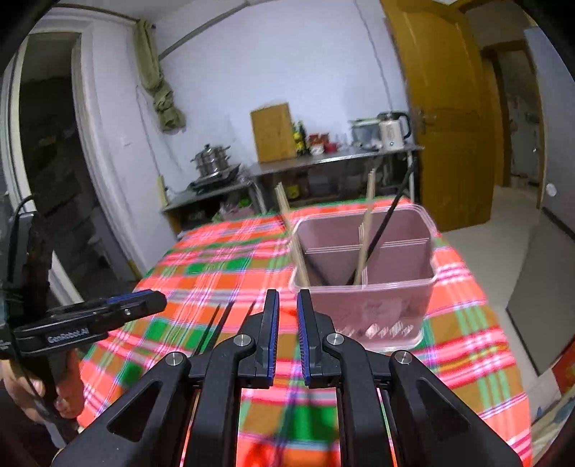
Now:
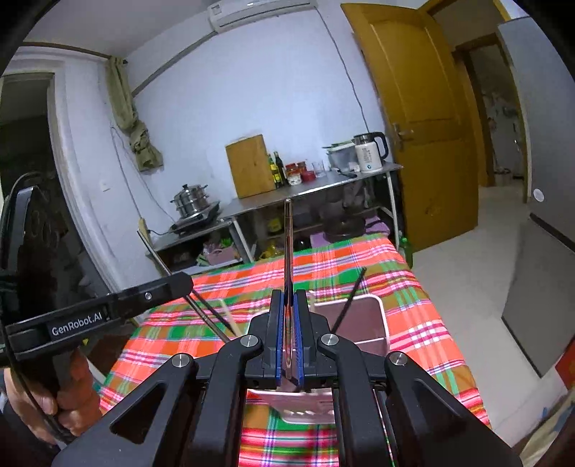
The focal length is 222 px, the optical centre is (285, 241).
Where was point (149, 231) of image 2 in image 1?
[166, 188]
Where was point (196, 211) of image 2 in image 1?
[216, 170]
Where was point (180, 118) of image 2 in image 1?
[207, 82]
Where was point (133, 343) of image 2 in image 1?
[146, 282]
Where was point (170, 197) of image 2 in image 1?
[191, 156]
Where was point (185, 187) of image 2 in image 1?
[207, 146]
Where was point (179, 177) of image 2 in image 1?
[201, 138]
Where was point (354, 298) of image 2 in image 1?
[394, 209]
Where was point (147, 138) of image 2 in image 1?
[171, 99]
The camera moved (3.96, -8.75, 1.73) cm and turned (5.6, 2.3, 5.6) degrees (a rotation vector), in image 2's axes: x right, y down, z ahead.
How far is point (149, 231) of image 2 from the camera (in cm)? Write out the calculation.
Match in image 1: (166, 188)
Lens distortion: too large to triangulate
Estimated depth ≈ 142.5 cm
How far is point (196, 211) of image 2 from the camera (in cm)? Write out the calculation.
Match in image 1: (216, 170)
Lens distortion: too large to triangulate
Estimated depth ≈ 144.0 cm
